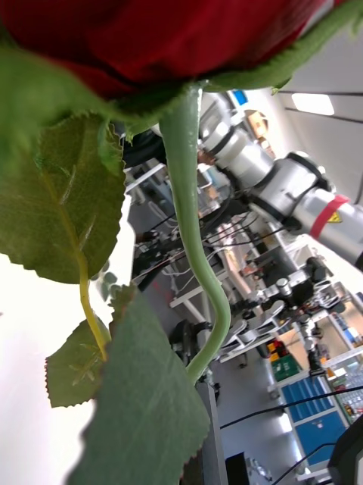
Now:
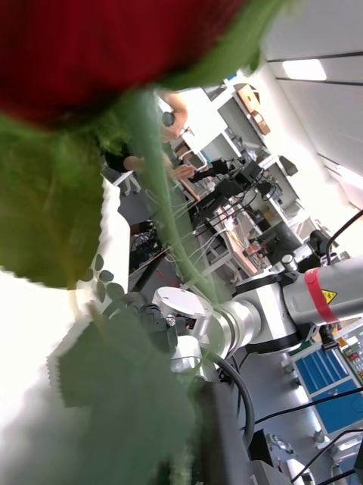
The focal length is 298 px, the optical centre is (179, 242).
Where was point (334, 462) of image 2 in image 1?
out of view
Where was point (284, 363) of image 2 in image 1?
[270, 388]
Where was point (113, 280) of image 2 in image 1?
[116, 283]
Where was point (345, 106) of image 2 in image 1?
[350, 141]
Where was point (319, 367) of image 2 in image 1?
[305, 395]
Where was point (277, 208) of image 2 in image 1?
[276, 232]
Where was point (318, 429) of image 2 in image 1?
[299, 459]
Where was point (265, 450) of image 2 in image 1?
[244, 474]
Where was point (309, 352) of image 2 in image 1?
[296, 380]
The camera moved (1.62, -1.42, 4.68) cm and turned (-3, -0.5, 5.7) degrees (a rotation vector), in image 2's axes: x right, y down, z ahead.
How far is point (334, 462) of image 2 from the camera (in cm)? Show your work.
Same point in image 1: out of view, so can't triangulate
Depth ≈ 364.6 cm
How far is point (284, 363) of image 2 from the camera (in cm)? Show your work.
Same point in image 1: (270, 388)
Lens distortion: small
Without the rotation = (270, 388) rotated by (3, 0.5, -5.7) degrees = (284, 360)
Shift in y = 360 − 363 = -3 px, too small to triangulate
Depth ≈ 440.1 cm
